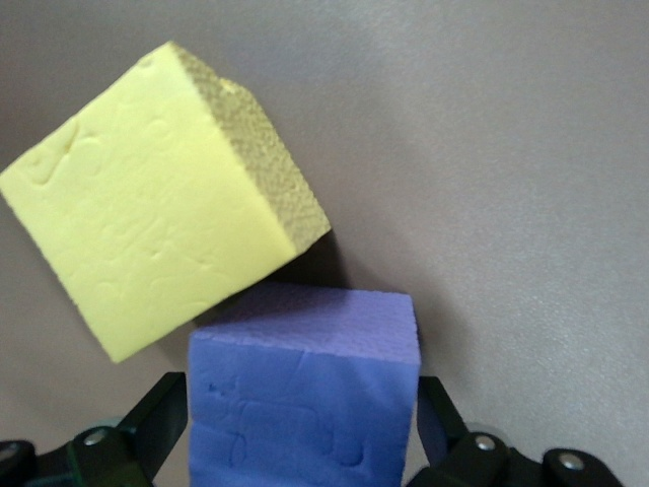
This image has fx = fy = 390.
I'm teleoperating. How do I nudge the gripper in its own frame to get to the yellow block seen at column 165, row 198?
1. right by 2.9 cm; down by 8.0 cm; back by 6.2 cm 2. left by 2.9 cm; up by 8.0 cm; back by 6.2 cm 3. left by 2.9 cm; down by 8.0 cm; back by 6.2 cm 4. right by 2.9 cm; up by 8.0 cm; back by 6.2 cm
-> 2
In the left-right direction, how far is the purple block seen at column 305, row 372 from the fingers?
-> Right by 0.5 cm.
